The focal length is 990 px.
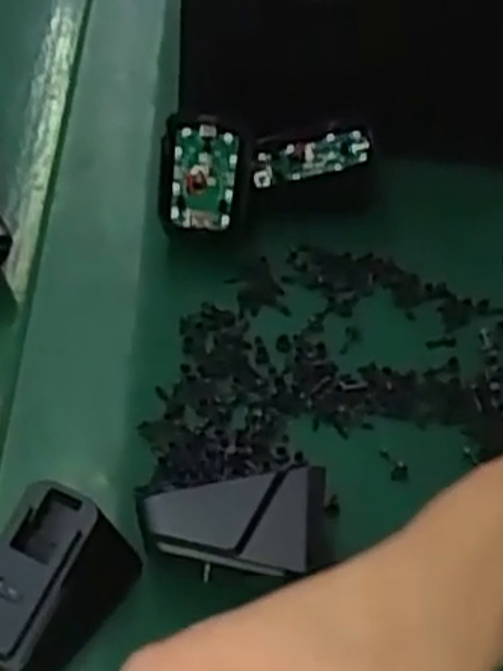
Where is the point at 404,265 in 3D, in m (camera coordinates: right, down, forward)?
(0.076, -0.034, 0.500)

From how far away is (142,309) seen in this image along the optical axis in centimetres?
46.2

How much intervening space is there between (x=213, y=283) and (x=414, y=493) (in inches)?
5.79

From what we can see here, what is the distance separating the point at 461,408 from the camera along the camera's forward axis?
43.6 centimetres

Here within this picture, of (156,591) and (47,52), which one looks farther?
(47,52)

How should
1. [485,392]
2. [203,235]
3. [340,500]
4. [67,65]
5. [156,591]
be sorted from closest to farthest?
[156,591], [340,500], [485,392], [203,235], [67,65]

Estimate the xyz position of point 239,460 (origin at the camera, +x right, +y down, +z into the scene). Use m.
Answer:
(-0.005, 0.051, 0.402)

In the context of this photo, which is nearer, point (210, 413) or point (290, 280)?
point (210, 413)

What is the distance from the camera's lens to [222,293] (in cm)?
47.6

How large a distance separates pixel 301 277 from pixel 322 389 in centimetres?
8.0

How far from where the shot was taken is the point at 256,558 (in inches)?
13.36

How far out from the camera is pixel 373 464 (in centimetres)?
41.0

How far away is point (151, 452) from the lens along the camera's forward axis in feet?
1.316

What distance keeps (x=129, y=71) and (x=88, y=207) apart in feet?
0.448

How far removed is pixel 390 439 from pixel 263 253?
0.409ft

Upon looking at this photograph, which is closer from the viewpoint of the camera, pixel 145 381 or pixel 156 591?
pixel 156 591

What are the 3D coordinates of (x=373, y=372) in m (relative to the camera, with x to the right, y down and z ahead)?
(0.056, 0.017, 0.447)

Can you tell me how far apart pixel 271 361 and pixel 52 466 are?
0.113 metres

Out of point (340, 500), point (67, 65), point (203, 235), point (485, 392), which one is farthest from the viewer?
point (67, 65)

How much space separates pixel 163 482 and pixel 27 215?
0.650ft

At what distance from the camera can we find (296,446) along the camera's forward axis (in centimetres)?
41.4

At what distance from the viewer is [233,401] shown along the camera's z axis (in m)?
0.431

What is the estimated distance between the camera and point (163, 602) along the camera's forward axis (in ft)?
1.144
